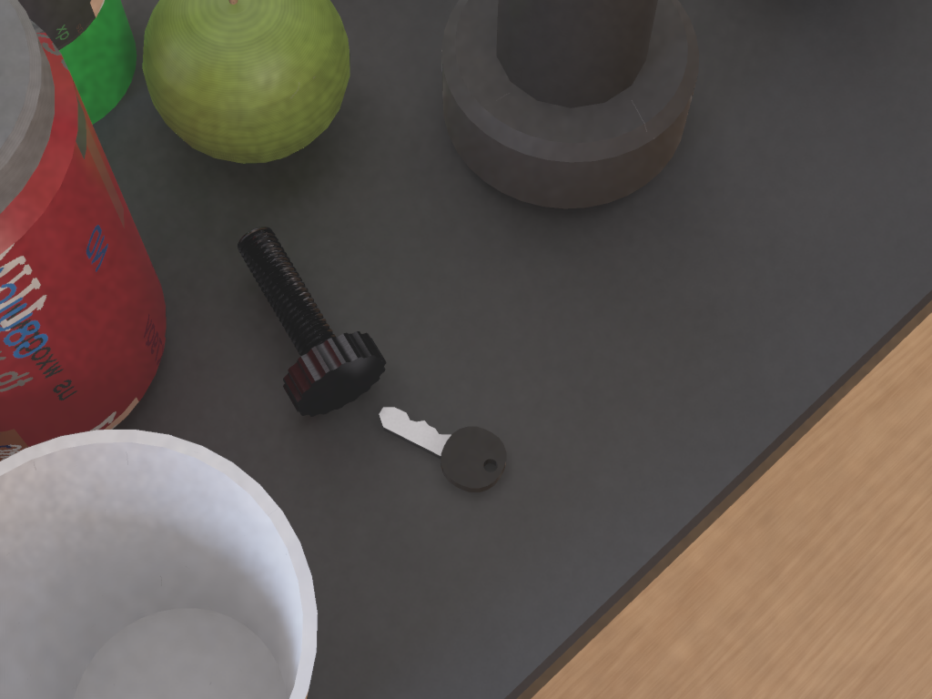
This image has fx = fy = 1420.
What's the range from the camera to the key near [452, 450]? -> Roughly 40.7 cm from the viewpoint.
Say whether the bolt near [323, 355] sits closer to the lens than point [118, 443] does. -> no
Estimate depth: point [103, 583]. -> Somewhere near 36.2 cm.
In the actual world, point [103, 583] is how far from the bolt near [323, 355]? -> They're about 8.4 cm apart.
Tell me how far into the scene point [785, 387] sits, measured from the camera. -> I'd estimate 41.9 cm.
Judging from the image, how far is the key near [452, 450] from point [118, 443]? -> roughly 12.1 cm
How far apart are point [299, 257] and point [689, 44] in real space, point to point? -> It comes to 13.4 cm.
